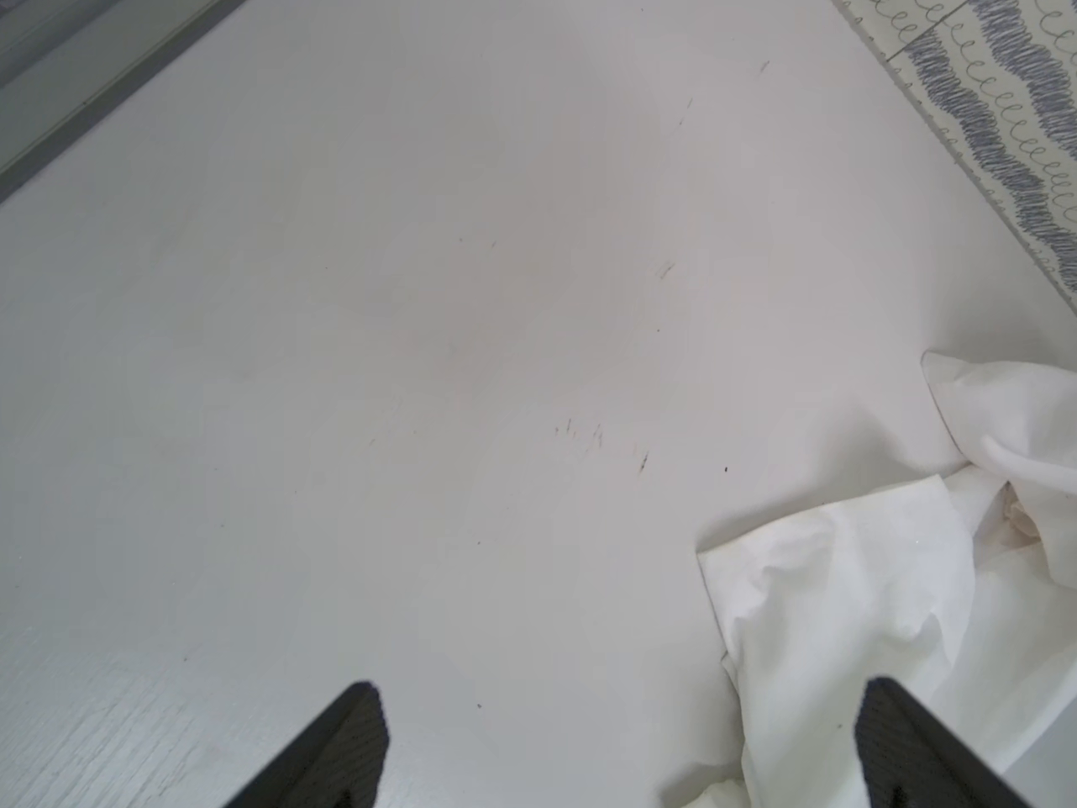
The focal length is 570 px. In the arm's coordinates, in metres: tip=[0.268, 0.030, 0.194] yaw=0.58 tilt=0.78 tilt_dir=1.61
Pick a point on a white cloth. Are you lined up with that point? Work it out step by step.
White cloth: at (899, 583)
Going straight down, the gripper lands at: (440, 580)
Offset right in the picture ≈ 0.276 m
Offset up in the picture ≈ -0.016 m
Picture right, in the arm's axes = (cos(yaw), sin(yaw)) = (cos(0.58), sin(0.58)) = (0.836, 0.548)
Picture up, in the arm's axes = (-sin(yaw), cos(yaw)) = (-0.548, 0.836)
Move = offset right × picture right + offset up × picture up = 0.276 × (0.836, 0.548) + (-0.016) × (-0.548, 0.836) = (0.240, 0.138) m
New position = tip + move = (0.268, 0.030) + (0.240, 0.138) = (0.508, 0.168) m
Length of the move = √(0.240² + 0.138²) = 0.277 m
Lined up (within 0.02 m)? 0.277 ≥ 0.02, so no
